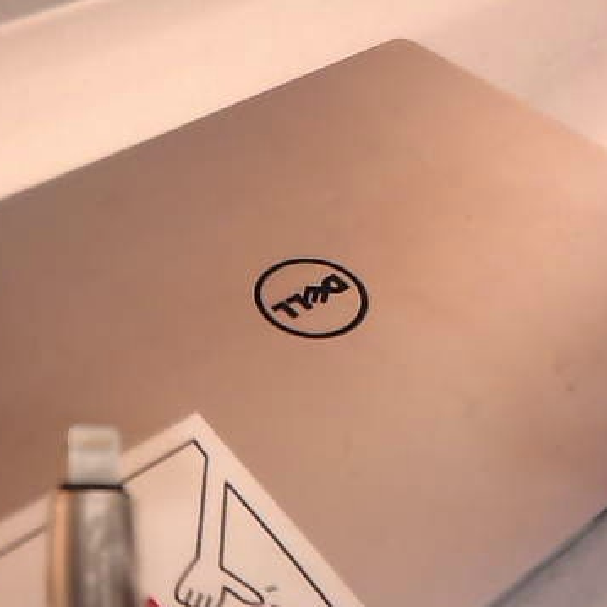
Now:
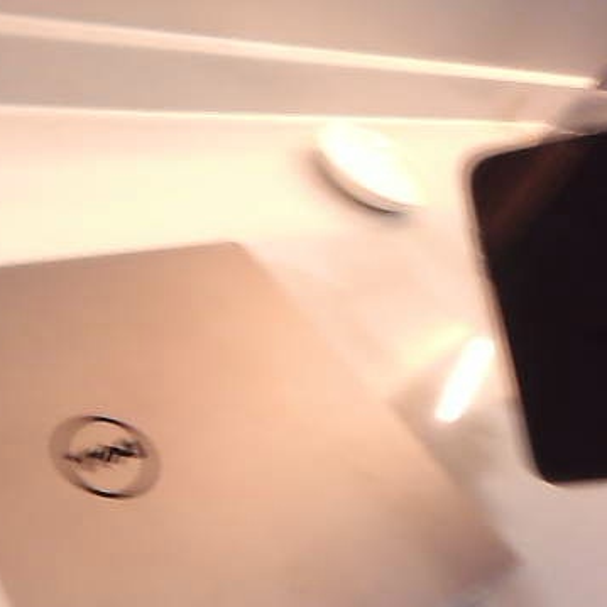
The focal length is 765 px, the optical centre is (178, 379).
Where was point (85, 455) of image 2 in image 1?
[288, 301]
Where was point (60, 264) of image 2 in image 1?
[204, 119]
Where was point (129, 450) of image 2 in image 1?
[328, 285]
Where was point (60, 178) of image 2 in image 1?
[182, 38]
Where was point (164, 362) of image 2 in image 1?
[344, 186]
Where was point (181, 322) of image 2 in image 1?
[352, 138]
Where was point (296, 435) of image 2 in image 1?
[522, 222]
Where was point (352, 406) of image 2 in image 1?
[584, 173]
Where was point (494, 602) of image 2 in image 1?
out of view
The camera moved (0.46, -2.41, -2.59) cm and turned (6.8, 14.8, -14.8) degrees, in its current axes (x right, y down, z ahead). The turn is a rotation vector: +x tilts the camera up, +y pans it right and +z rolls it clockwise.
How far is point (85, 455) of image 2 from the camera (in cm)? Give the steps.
Match in image 1: (288, 301)
Lens distortion: small
Corrected for the turn = (288, 301) rotated by (-6.8, -14.8, 14.8) degrees = (96, 397)
Parallax in y = 397 - 455 = -58 px
Pixels from centre = 397 - 379 = 18 px
Depth = (focal length * move down - pixels from centre * move ahead) / parallax = (765 * (-2.41) - 18 * (-2.59)) / (-58) = (-1843.65 - (-46.62)) / (-58) = -1797.03 / (-58) = 31.0 cm
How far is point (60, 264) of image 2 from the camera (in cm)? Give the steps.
Match in image 1: (204, 119)
Lens distortion: small
Corrected for the turn = (204, 119) rotated by (-6.8, -14.8, 14.8) degrees = (62, 203)
Parallax in y = 203 - 264 = -61 px
Pixels from centre = 203 - 379 = -176 px
Depth = (focal length * move down - pixels from centre * move ahead) / parallax = (765 * (-2.41) - (-176) * (-2.59)) / (-61) = (-1843.65 - 455.84) / (-61) = -2299.49 / (-61) = 37.7 cm
